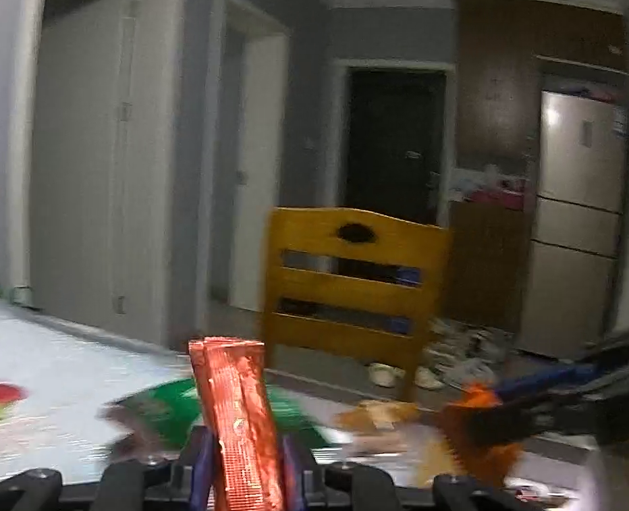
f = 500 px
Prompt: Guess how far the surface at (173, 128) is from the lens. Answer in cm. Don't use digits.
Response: two hundred forty centimetres

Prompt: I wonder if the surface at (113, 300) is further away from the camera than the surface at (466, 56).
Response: no

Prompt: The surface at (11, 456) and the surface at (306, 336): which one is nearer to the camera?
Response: the surface at (11, 456)

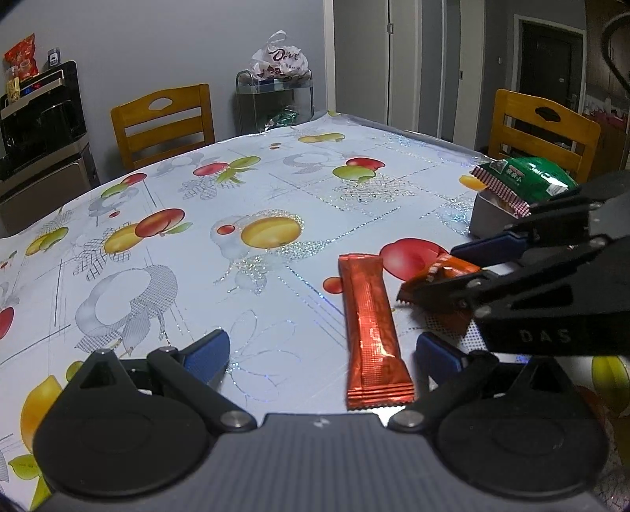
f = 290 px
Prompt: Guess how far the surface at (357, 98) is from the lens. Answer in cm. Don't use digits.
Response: two hundred thirty-six centimetres

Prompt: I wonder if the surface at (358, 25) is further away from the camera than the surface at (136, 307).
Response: yes

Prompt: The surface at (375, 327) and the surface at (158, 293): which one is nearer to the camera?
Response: the surface at (375, 327)

